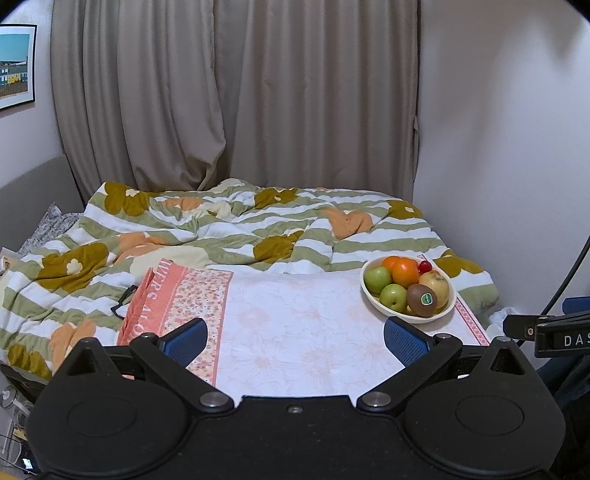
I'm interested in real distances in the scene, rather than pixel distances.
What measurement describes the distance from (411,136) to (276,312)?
135.4 cm

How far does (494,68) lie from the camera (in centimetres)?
66.0

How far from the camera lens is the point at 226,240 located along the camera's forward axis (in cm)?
100.5

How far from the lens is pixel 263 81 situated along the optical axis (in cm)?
124.6

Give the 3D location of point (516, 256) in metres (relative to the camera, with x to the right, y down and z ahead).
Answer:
(0.803, -0.006, 0.767)

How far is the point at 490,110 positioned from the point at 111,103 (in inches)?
72.11

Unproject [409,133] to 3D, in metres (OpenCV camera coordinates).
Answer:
(0.642, -0.700, 1.343)

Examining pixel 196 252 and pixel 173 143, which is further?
pixel 173 143

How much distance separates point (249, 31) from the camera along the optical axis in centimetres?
101.9

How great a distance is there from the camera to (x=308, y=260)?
0.854m

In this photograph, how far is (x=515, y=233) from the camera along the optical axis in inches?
30.04

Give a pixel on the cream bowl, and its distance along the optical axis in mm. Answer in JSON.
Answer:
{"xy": [372, 297], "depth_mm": 467}

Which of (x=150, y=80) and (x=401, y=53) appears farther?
(x=401, y=53)

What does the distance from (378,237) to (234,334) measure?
2.573ft

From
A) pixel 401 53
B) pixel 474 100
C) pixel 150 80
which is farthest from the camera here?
pixel 401 53

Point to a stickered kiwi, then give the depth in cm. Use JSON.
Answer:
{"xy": [422, 300], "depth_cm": 41.0}

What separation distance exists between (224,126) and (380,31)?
3.378 feet

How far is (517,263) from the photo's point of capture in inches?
29.82

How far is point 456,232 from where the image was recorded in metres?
1.136

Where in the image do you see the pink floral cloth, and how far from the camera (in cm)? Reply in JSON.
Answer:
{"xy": [295, 339], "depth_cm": 43.0}
